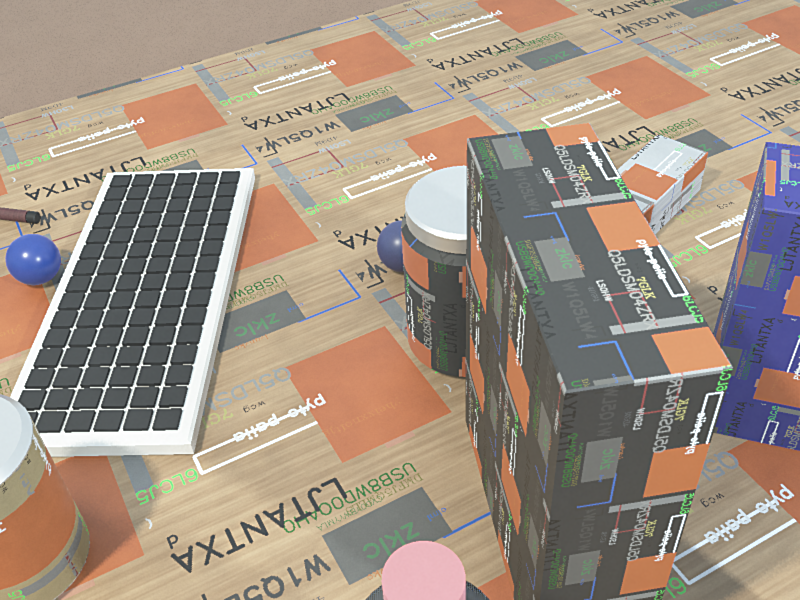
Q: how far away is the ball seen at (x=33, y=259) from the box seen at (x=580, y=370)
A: 19.4 inches.
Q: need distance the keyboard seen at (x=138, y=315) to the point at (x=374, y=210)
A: 8.5 inches.
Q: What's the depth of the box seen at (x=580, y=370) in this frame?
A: 12.5 inches.
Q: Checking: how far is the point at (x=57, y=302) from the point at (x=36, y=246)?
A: 1.9 inches.
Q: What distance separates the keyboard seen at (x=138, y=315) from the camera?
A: 25.2 inches.
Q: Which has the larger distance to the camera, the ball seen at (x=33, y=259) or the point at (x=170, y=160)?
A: The point at (x=170, y=160).
